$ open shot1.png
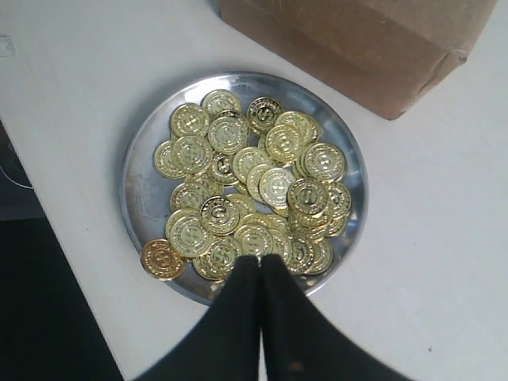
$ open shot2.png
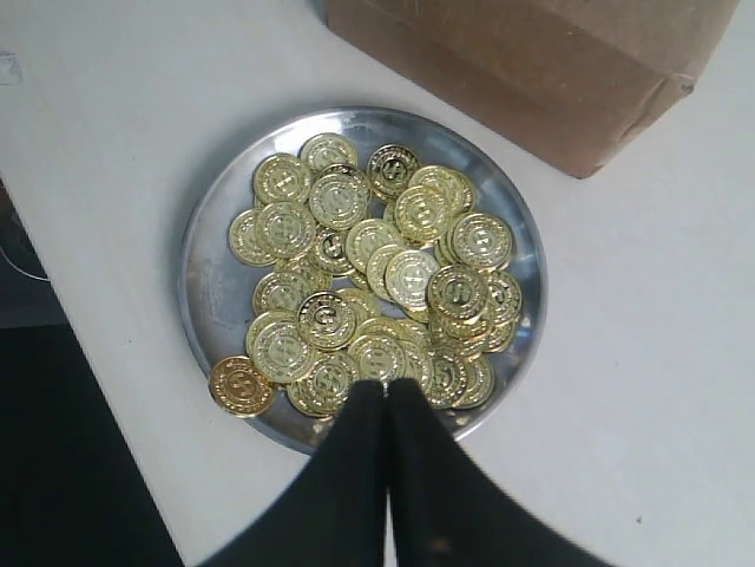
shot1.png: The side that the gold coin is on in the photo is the left.
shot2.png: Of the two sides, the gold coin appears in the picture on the left.
